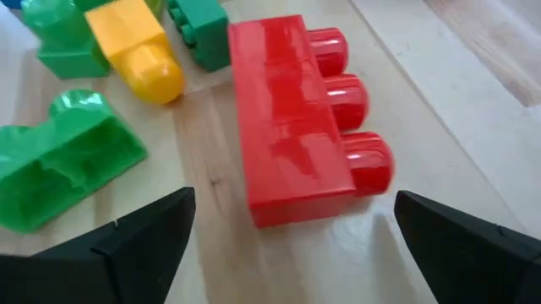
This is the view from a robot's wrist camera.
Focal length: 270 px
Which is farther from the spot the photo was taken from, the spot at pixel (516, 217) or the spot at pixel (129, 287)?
the spot at pixel (516, 217)

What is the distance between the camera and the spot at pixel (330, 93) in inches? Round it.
about 5 in

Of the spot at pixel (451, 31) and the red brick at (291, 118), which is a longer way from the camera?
the spot at pixel (451, 31)

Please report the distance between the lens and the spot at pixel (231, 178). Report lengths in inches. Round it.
about 5 in

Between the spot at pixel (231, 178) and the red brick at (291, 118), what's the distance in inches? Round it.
about 2 in

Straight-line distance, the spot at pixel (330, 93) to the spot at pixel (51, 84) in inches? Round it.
about 7 in

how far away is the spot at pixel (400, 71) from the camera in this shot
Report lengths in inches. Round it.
about 6 in

